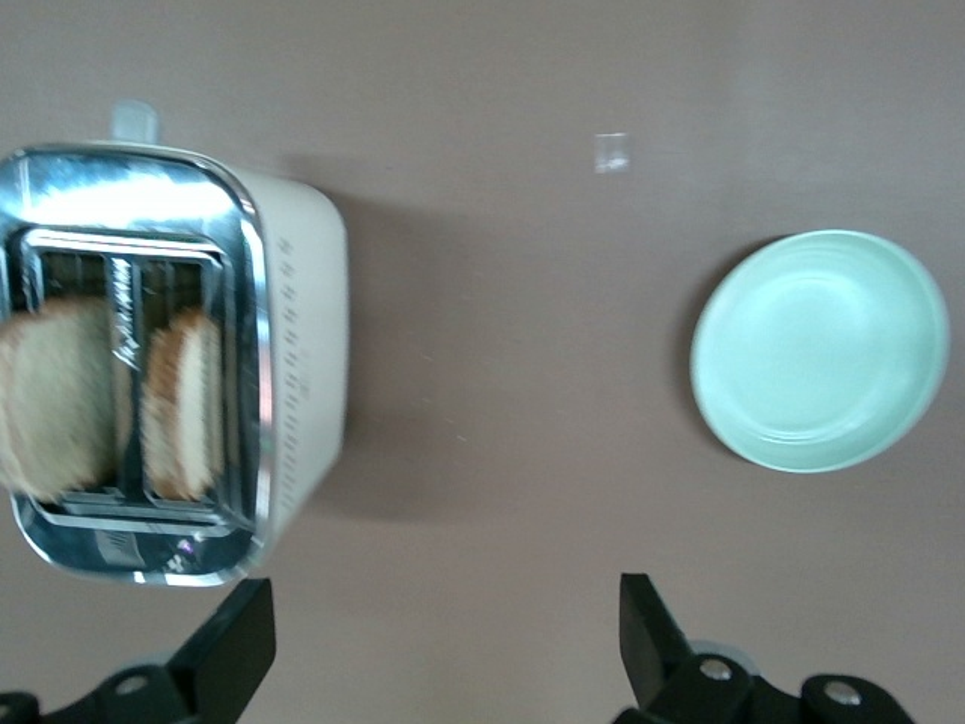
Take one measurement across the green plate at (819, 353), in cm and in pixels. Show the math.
Real span ~ 20.0 cm
Edge pixels: (819, 231), (819, 471)
Span in the image = 471 - 231 = 240 px
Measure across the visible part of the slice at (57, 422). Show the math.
Real span ~ 10.6 cm
Edge pixels: (57, 299), (57, 498)
Span in the image = 498 - 299 = 199 px
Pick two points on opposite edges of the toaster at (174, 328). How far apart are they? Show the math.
Real span ~ 24.4 cm
Edge pixels: (174, 150), (174, 584)
Span in the image = 584 - 150 = 434 px
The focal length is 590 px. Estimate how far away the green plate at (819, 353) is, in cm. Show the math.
Distance from the camera = focal length * real span / span in the image = 590 * 20.0 / 240 = 49.2 cm
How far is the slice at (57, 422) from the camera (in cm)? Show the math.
Distance from the camera = focal length * real span / span in the image = 590 * 10.6 / 199 = 31.4 cm
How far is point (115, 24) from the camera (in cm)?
44.3
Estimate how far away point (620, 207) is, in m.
0.465
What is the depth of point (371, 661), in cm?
56.4
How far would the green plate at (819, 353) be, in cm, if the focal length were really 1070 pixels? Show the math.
Distance from the camera = focal length * real span / span in the image = 1070 * 20.0 / 240 = 89.2 cm
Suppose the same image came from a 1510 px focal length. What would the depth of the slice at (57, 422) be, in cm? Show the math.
Distance from the camera = focal length * real span / span in the image = 1510 * 10.6 / 199 = 80.4 cm
